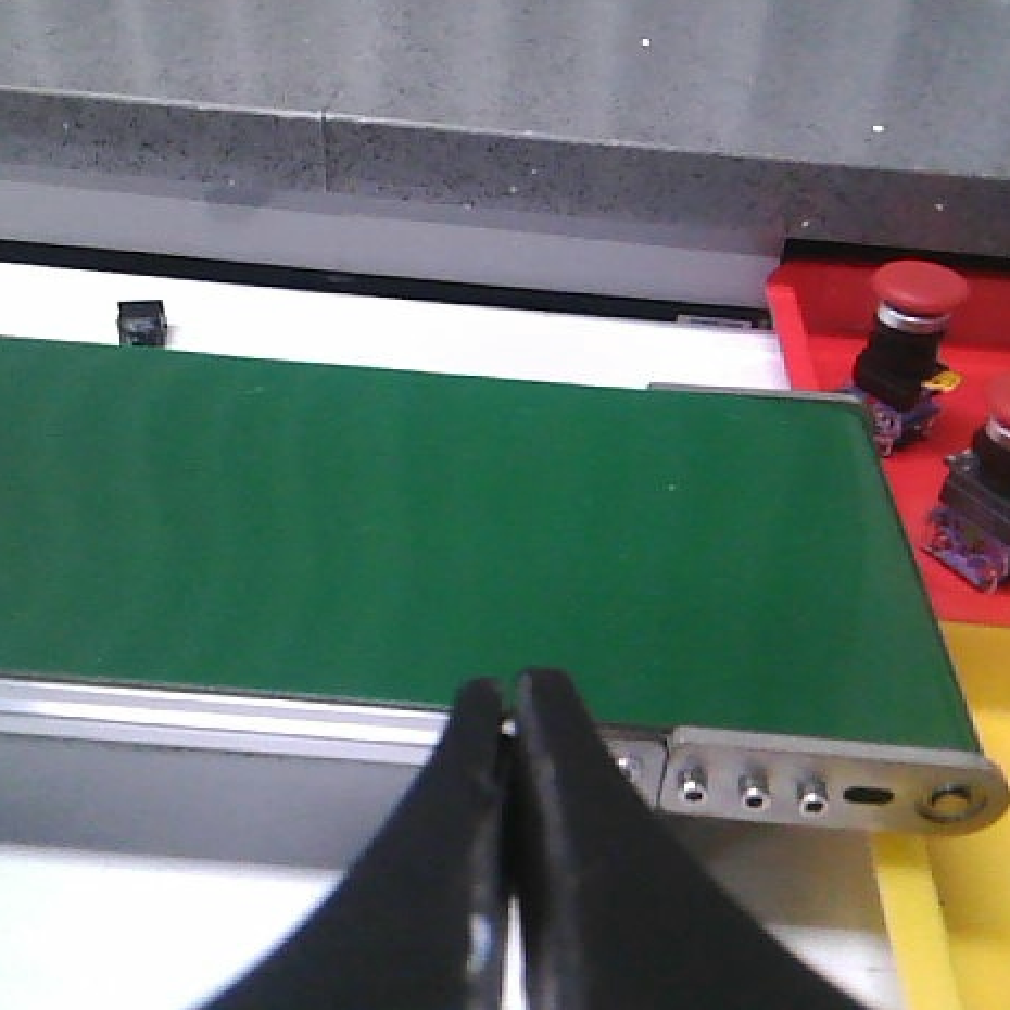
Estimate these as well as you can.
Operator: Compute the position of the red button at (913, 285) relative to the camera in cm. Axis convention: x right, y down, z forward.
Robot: (16.0, -7.1, 42.3)
